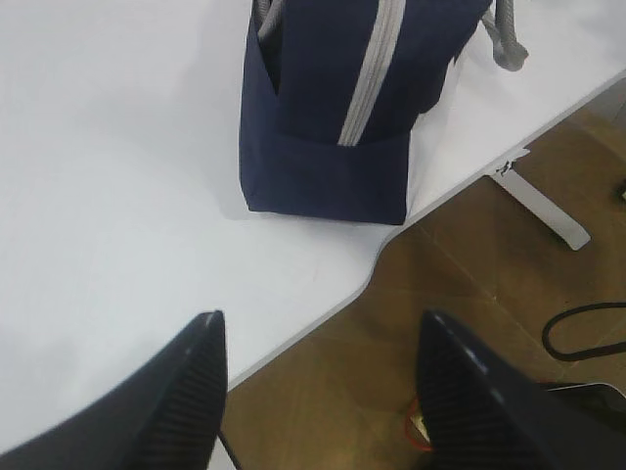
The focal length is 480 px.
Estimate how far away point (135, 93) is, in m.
0.522
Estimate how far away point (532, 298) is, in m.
1.171
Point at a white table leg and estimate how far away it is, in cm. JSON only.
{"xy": [568, 229], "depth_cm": 123.1}
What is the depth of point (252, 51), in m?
0.343
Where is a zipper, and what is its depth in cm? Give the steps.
Pixel: (383, 39)
Endpoints: (360, 69), (384, 76)
Apparent size = √((384 - 360)² + (76 - 69)²) = 25 px
Actual size ≈ 1.5 cm
Distance = focal length · actual size / apparent size = 480 · 1.5 / 25 = 28.8 cm
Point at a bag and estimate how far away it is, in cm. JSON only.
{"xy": [342, 73], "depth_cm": 29.3}
